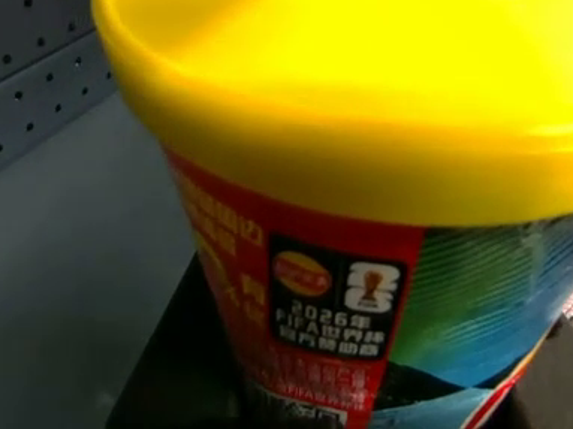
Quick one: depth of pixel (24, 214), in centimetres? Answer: 28.4
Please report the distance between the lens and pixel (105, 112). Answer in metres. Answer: 0.355
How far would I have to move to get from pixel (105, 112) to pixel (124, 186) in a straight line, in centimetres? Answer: 8.1
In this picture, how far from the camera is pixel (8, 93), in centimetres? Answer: 29.6
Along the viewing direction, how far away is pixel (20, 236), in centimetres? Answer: 27.3
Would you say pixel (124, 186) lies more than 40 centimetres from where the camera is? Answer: no
